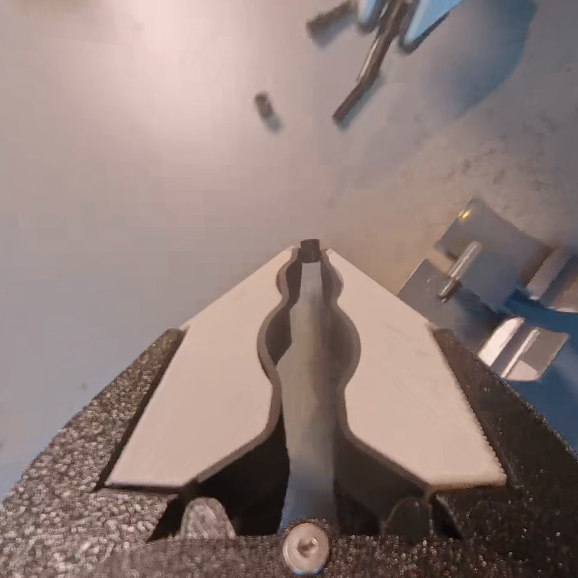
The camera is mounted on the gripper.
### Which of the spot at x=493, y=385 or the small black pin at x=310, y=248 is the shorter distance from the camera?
spot at x=493, y=385

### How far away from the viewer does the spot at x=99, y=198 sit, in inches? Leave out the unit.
7.4

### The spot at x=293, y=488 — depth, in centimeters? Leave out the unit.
14.6

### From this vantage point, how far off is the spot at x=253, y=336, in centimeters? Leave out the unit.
9.4

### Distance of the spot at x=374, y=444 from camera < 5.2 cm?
no

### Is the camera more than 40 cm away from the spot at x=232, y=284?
no

